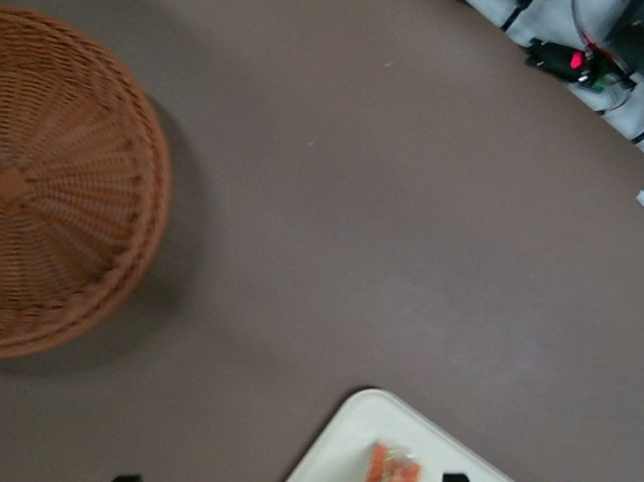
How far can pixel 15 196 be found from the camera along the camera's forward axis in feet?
1.596

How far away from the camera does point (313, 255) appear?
0.512 m

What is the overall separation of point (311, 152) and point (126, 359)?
0.265 metres

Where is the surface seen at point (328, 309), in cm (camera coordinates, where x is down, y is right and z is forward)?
(6.8, 0.7, 51.0)

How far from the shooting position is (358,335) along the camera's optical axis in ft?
1.672

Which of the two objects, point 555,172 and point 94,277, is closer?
point 94,277

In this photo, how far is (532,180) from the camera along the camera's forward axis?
52.5 centimetres

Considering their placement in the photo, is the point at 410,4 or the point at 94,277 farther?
the point at 410,4

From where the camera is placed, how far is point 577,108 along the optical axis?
0.531 m

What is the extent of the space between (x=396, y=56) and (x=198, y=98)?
0.651ft

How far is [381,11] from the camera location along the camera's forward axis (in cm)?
52.9

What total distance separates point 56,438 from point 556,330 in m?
0.500

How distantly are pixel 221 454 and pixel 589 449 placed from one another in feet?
1.248

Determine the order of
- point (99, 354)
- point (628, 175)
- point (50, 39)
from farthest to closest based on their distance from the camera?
point (628, 175)
point (99, 354)
point (50, 39)

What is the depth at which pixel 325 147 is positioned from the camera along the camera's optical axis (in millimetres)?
518

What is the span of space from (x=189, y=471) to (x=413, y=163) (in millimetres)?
372

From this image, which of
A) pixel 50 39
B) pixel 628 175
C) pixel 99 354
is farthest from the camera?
pixel 628 175

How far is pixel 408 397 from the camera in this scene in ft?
1.666

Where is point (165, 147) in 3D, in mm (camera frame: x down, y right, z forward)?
(-79, -132, 457)

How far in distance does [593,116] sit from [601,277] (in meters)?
0.170

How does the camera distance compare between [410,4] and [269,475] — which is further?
[410,4]

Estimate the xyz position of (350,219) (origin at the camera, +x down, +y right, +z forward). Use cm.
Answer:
(-2.1, 2.9, 51.6)

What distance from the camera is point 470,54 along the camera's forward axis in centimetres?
53.0
